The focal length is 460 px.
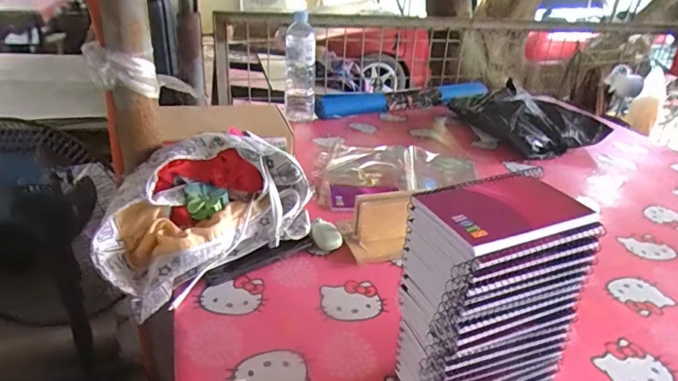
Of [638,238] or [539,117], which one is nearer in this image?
[638,238]

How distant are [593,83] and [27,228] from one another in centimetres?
166.1

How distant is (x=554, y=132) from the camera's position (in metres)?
1.08

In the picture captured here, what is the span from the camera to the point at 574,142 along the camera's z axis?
3.562 feet

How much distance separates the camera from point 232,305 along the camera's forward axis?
0.58 m

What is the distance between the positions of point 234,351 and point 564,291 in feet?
1.13

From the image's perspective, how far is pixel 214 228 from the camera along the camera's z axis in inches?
23.87

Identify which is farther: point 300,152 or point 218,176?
point 300,152

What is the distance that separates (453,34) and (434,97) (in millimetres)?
220

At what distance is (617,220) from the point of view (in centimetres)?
81.8

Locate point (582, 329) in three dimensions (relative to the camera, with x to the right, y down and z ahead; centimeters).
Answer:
(30.1, 17.1, 56.6)

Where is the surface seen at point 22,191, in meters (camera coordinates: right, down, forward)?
(-0.626, 0.002, 0.904)

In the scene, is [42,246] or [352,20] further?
[352,20]

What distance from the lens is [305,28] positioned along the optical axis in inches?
46.00

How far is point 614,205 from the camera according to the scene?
0.88 metres

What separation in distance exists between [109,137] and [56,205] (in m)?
0.58

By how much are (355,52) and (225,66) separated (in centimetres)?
38.4

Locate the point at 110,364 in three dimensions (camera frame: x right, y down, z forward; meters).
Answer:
(-0.720, 0.548, 1.445)

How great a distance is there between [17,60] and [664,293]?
88.84 inches

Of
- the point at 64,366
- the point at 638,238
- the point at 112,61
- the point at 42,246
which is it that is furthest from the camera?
the point at 64,366

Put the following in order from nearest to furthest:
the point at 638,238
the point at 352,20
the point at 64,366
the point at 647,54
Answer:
the point at 638,238 → the point at 352,20 → the point at 64,366 → the point at 647,54

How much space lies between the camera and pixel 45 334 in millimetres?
1546

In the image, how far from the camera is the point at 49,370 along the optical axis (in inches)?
56.25
